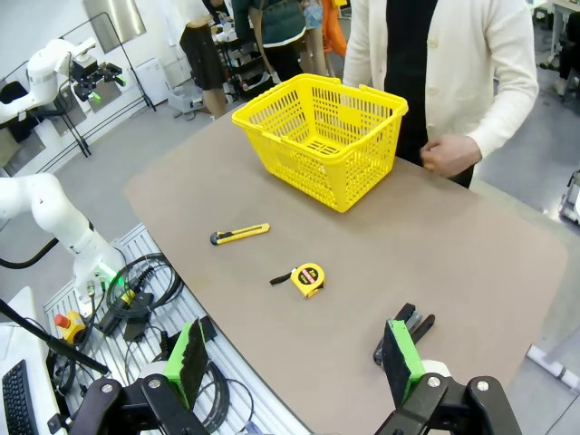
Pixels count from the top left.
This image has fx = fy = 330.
width of the yellow box at pixel 321,133?

Roughly 15.4 inches.

Pick the nearer of the tape measure at pixel 306,276 and the yellow box at pixel 321,133.

Should be the tape measure.

Straight-line distance, the yellow box at pixel 321,133 to the tape measure at pixel 306,276?

About 18.6 inches, straight-line.

